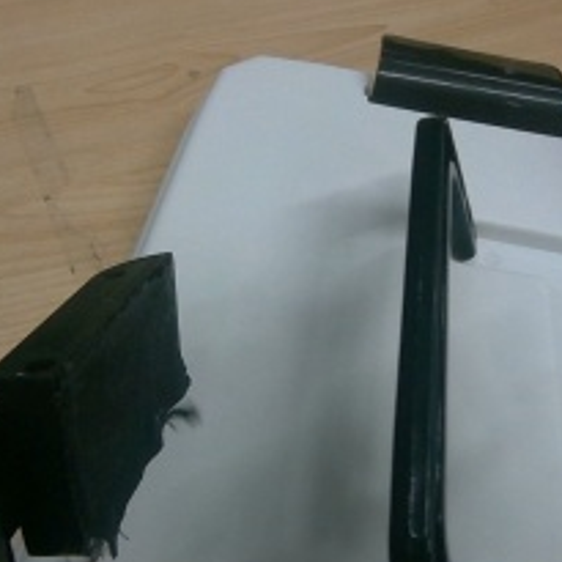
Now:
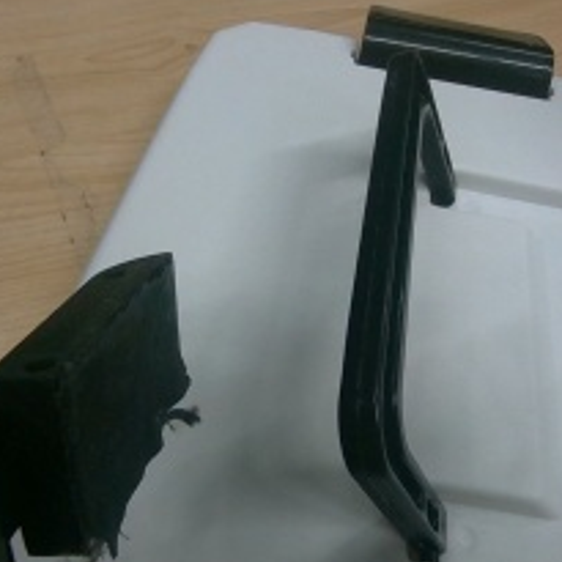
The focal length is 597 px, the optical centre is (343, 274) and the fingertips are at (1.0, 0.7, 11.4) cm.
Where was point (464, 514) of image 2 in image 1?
out of view
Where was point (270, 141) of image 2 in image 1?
[287, 190]
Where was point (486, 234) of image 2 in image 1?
[509, 290]
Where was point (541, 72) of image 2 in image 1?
[560, 108]
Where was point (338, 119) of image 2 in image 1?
[355, 166]
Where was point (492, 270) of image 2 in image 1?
[515, 330]
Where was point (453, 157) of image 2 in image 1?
[474, 209]
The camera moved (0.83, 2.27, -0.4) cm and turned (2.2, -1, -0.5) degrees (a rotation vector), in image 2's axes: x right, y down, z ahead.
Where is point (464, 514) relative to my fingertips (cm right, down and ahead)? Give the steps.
Match in image 1: out of view, so can't triangulate
Estimated depth ≈ 12.4 cm
Right of the camera = (x - centre x) * depth / focal length = (464 - 343) * 12.4 / 597 = 2.5 cm
Down from the camera = (y - centre y) * depth / focal length = (514 - 274) * 12.4 / 597 = 5.0 cm
From the fingertips = (right, down, depth) - fingertips = (2.5, 5.0, 12.4) - (1.0, 0.7, 11.4) = (1.5, 4.3, 1.0) cm
Is that point where the fingertips would close? no
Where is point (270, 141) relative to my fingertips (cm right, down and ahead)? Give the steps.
Match in image 1: (287, 190)
Lens distortion: small
Corrected for the turn = (287, 190) rotated by (-2.2, 1, 0.5) degrees = (298, 213)
Parallax in y = 213 - 141 = 72 px
Pixels from centre = 213 - 274 = -61 px
Depth = (focal length * move down - pixels from centre * move ahead) / parallax = (597 * 2.27 - (-61) * (-0.4)) / 72 = (1355.19 - 24.4) / 72 = 1330.79 / 72 = 18.5 cm
Right of the camera = (x - centre x) * depth / focal length = (270 - 343) * 18.5 / 597 = -2.3 cm
Down from the camera = (y - centre y) * depth / focal length = (141 - 274) * 18.5 / 597 = -4.1 cm
From the fingertips = (right, down, depth) - fingertips = (-2.3, -4.1, 18.5) - (1.0, 0.7, 11.4) = (-3.3, -4.8, 7.1) cm
Is that point where the fingertips would close? no
